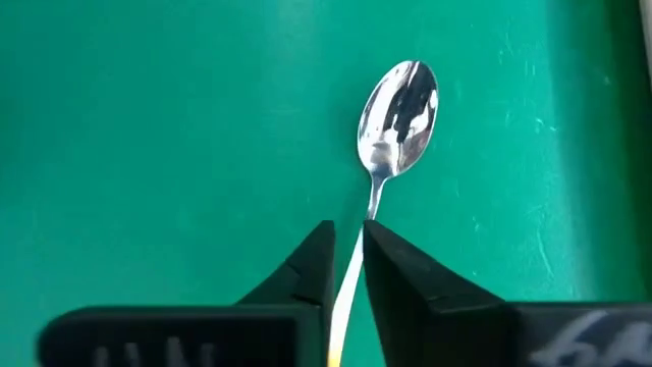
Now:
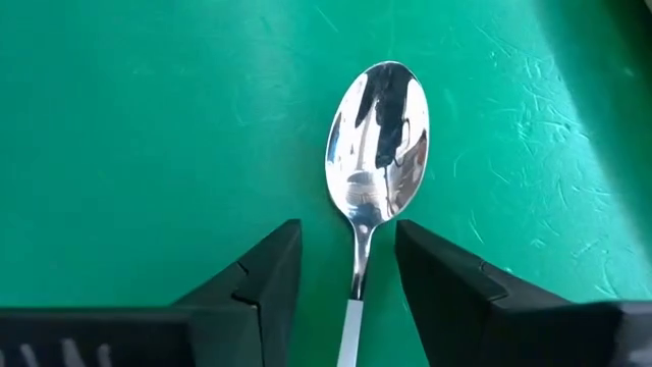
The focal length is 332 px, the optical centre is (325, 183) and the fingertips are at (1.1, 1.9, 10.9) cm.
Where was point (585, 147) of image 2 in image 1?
[554, 139]
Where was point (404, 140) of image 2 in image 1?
[414, 127]
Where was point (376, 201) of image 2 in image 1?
[390, 162]
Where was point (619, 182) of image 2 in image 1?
[572, 169]
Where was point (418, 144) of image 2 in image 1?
[423, 131]
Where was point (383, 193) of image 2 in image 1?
[396, 157]
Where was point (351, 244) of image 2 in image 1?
[369, 189]
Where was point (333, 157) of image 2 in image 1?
[364, 132]
